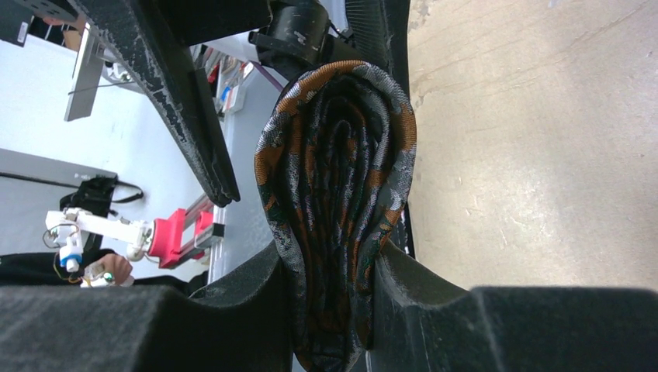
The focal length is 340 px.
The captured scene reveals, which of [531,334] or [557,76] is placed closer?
[531,334]

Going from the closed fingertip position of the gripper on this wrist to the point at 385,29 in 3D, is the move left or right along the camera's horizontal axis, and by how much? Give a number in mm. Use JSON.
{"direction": "right", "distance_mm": 18}

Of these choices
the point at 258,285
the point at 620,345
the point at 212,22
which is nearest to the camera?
the point at 620,345

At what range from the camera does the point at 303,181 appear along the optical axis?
0.305 ft

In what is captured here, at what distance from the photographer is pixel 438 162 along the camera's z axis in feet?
1.079

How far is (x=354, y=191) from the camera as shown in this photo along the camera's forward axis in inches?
3.83

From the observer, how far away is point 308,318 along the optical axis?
107mm

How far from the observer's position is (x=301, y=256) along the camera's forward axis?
0.100 metres

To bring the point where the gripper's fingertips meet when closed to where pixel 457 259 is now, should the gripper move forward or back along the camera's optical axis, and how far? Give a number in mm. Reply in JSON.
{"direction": "forward", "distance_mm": 141}

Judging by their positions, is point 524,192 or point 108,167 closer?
point 524,192

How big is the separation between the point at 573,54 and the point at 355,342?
268 mm

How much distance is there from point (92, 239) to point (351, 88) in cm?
118.4

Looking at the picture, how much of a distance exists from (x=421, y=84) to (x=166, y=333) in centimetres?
37.9

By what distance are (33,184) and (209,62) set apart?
1843 millimetres

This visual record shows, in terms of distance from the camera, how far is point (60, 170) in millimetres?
2349

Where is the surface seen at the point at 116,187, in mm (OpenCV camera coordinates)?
(-1608, -28, 2456)

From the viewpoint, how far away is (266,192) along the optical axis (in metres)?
0.091

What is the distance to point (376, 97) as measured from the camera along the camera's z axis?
87 millimetres

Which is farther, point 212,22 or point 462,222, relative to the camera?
point 462,222

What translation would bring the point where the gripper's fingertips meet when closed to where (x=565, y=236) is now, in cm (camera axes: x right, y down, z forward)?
(15.9, 1.6, 7.8)

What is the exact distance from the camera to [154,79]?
102 mm

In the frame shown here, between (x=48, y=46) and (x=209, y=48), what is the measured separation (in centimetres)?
183.1

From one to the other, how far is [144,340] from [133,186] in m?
2.892

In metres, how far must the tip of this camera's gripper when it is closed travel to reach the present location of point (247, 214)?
0.552

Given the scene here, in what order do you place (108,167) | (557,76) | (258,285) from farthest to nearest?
(108,167) > (557,76) > (258,285)

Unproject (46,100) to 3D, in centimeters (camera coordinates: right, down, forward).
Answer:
(-204.7, -64.7, 235.4)

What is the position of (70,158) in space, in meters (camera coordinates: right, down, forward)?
(-1.875, -0.236, 2.361)
